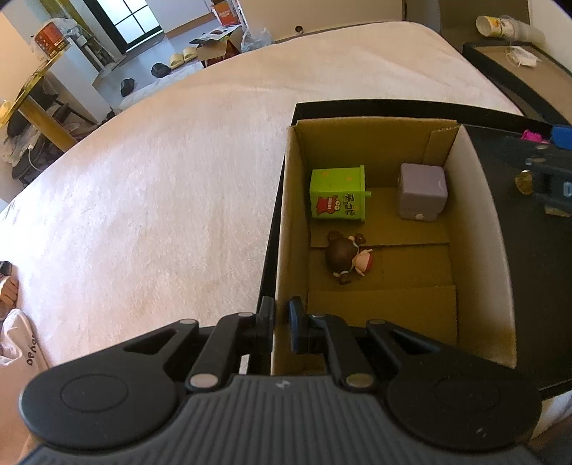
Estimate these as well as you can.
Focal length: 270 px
Query: Estimate the camera's range to pixel x=480, y=129. Measure in metres. A rough figure will do.
Result: Approx. 0.26 m.
Query: Estimate the camera's range to the cardboard box seen at x=479, y=229. Measure in metres. A rough figure will do.
Result: Approx. 0.16 m.
Query: Estimate the camera's range to pixel x=261, y=117. Measure in metres. A rough figure will do.
Result: Approx. 0.37 m.
Query: Estimate the camera's range to pixel x=413, y=232. Measure in metres. A rough figure will do.
Result: Approx. 0.23 m.
